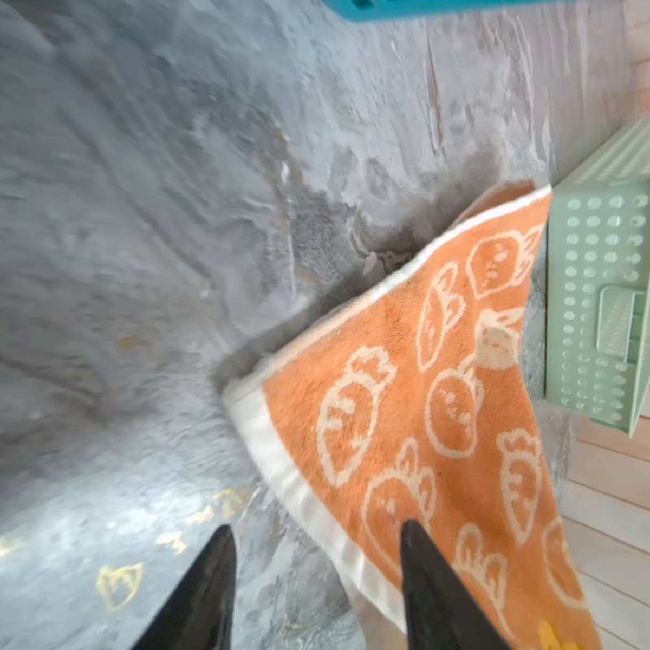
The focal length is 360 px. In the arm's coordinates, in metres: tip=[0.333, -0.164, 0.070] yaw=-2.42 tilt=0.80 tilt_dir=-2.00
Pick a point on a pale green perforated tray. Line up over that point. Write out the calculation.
Pale green perforated tray: at (618, 233)
Spot straight below the gripper: (207, 461)
Error right in the image ≈ 0.345 m
Error up in the image ≈ 0.092 m
Image right, in the arm's axes = (cos(yaw), sin(yaw)) = (cos(-2.42), sin(-2.42)) = (-0.751, -0.661)
Image up, in the arm's axes = (-sin(yaw), cos(yaw)) = (0.661, -0.751)
Move = error right * image right + error up * image up = 0.345 * (-0.751, -0.661) + 0.092 * (0.661, -0.751) = (-0.198, -0.297) m
New position = tip + move = (0.333, -0.164) + (-0.198, -0.297) = (0.135, -0.461) m
Distance to move = sqrt((-0.198)^2 + (-0.297)^2) = 0.357 m
Lined up before moving (within 0.02 m)? 0.357 >= 0.02, so no
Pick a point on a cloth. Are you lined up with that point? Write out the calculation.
Cloth: at (384, 418)
Spot straight below the gripper: (207, 461)
Error right in the image ≈ 0.087 m
Error up in the image ≈ -0.004 m
Image right, in the arm's axes = (cos(yaw), sin(yaw)) = (cos(-2.42), sin(-2.42)) = (-0.751, -0.661)
Image up, in the arm's axes = (-sin(yaw), cos(yaw)) = (0.661, -0.751)
Move = error right * image right + error up * image up = 0.087 * (-0.751, -0.661) + (-0.004) * (0.661, -0.751) = (-0.068, -0.055) m
New position = tip + move = (0.333, -0.164) + (-0.068, -0.055) = (0.265, -0.219) m
Distance to move = sqrt((-0.068)^2 + (-0.055)^2) = 0.087 m
Lined up (within 0.02 m)? 0.087 >= 0.02, so no
